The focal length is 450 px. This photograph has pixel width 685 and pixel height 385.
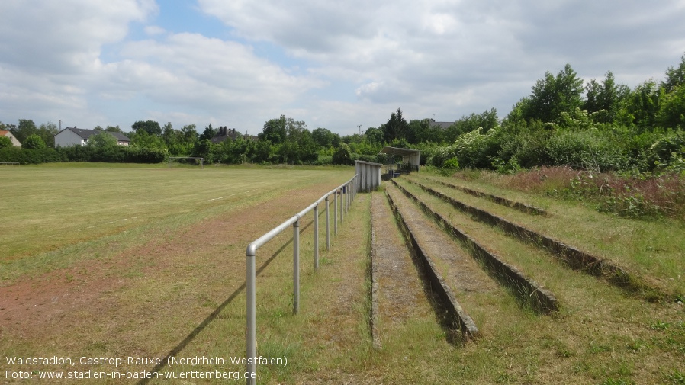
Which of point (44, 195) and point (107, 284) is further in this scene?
point (44, 195)

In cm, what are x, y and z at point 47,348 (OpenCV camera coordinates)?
(-264, 139, 402)

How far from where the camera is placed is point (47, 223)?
38.1 ft

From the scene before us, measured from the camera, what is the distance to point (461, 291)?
524 centimetres

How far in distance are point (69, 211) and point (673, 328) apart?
1556cm

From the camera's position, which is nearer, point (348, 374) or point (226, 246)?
point (348, 374)

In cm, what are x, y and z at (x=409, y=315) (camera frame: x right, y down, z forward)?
(70, 130, 475)

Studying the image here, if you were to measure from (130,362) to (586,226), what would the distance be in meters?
6.79

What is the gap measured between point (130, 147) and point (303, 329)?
77130 mm

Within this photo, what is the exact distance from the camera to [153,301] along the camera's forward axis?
529 centimetres

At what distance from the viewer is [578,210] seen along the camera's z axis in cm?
968

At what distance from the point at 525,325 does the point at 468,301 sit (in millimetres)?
1056

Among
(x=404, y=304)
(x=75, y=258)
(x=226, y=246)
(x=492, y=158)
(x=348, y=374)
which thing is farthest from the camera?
(x=492, y=158)

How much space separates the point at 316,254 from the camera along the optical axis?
635cm

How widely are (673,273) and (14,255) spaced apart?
954 centimetres

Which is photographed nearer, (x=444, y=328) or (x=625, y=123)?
(x=444, y=328)

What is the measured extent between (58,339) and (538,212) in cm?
868

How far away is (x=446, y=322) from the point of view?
14.5ft

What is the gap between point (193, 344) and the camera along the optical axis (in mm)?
4066

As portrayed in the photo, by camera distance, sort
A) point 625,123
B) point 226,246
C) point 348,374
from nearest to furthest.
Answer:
point 348,374 → point 226,246 → point 625,123

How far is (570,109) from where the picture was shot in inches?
1789

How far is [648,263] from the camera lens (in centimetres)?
460

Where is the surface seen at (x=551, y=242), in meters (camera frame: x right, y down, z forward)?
(2.90, 0.69, 6.26)
